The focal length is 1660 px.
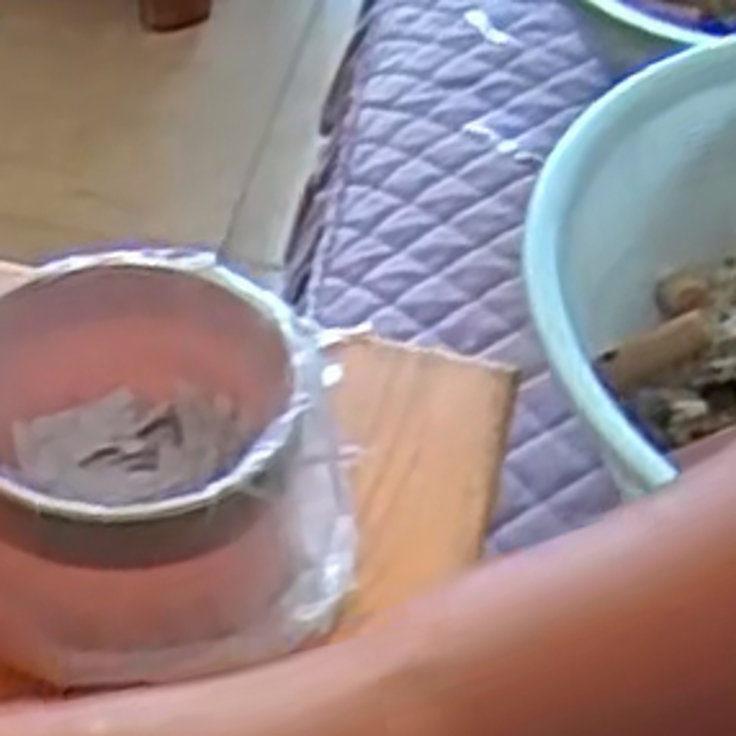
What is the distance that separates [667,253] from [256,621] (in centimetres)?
33.0

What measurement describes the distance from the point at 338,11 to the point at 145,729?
156.0 cm

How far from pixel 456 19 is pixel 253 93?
0.741 m

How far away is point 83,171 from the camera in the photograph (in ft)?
5.277

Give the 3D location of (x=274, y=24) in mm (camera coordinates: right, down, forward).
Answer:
(-101, -366, 1801)

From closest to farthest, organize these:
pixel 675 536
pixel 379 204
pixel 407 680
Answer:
pixel 407 680 < pixel 675 536 < pixel 379 204

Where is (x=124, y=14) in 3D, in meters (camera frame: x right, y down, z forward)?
(-0.255, -0.370, 1.758)

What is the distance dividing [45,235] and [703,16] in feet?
2.797

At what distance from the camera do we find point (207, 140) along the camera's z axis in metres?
1.658

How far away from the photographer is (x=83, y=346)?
22.33 inches

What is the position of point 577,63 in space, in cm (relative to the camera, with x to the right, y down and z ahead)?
(11.5, -16.7, 93.4)

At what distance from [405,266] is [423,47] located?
0.206m

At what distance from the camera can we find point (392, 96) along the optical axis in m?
0.961

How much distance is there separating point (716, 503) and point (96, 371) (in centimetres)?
24.4

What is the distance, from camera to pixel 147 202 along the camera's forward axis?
1.618 metres

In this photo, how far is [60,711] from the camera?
345 millimetres

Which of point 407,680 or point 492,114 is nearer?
point 407,680

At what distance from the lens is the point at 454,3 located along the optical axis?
1.013m

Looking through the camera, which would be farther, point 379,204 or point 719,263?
point 379,204

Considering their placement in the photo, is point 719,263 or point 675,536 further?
point 719,263

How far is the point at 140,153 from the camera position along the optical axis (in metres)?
1.644

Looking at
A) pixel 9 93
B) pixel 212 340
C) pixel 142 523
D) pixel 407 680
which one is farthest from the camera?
pixel 9 93

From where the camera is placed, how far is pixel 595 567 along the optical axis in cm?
39.4
